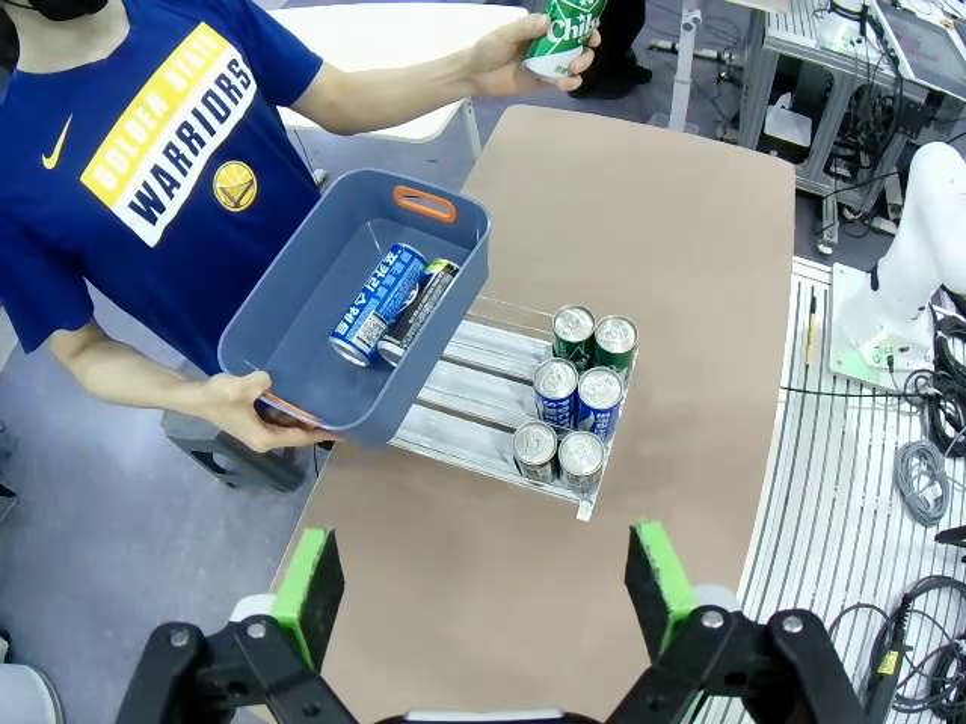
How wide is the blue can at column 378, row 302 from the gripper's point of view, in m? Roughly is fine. 0.05 m.
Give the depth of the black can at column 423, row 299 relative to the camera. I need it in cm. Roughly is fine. 56 cm.
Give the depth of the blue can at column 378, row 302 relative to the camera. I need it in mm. 549 mm.
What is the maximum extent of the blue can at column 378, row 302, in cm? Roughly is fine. 13 cm.
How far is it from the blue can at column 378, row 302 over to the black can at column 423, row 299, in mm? 48 mm.
